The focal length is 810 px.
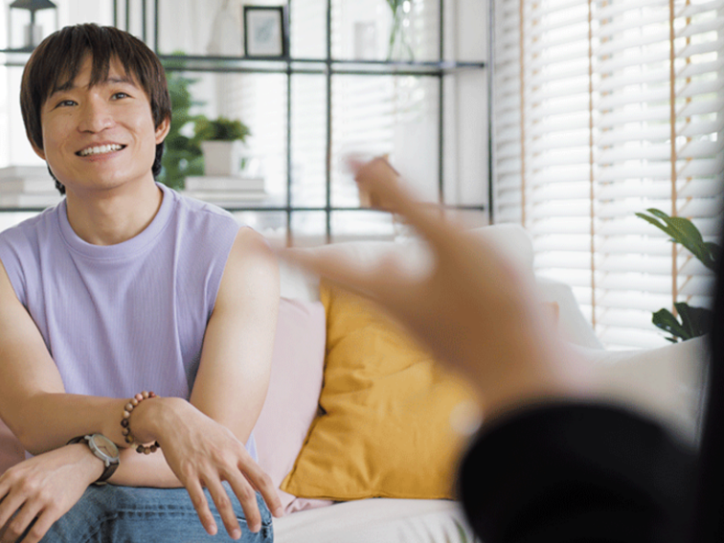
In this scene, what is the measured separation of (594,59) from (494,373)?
2448mm

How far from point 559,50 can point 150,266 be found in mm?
1844

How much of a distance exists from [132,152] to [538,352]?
1.21 metres

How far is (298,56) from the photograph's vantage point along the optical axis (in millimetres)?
3354

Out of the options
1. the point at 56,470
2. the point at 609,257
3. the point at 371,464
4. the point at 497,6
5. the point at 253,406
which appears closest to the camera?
the point at 56,470

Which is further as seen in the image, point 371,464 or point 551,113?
point 551,113

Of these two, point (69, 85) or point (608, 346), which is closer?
point (69, 85)

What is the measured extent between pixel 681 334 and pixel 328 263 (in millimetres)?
1654

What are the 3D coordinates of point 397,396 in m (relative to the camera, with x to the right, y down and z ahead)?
(0.07, 0.25, 1.62)

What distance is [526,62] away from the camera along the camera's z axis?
2795 millimetres

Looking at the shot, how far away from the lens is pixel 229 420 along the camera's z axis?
119cm

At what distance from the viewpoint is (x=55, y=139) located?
4.47 ft

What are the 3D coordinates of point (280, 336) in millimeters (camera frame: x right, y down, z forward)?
(-171, 136, 1684)

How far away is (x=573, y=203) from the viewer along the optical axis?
2619 millimetres

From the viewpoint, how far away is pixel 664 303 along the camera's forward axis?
2292 millimetres

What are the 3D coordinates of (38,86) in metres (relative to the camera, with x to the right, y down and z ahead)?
(-0.56, -0.32, 1.39)

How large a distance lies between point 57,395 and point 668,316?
1.28m

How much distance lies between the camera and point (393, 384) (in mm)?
1640

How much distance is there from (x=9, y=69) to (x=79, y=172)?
8.10ft

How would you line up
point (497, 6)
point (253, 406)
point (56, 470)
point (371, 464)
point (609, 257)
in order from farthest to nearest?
point (497, 6) > point (609, 257) > point (371, 464) > point (253, 406) > point (56, 470)

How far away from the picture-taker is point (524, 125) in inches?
110

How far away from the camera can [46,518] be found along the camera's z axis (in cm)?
102
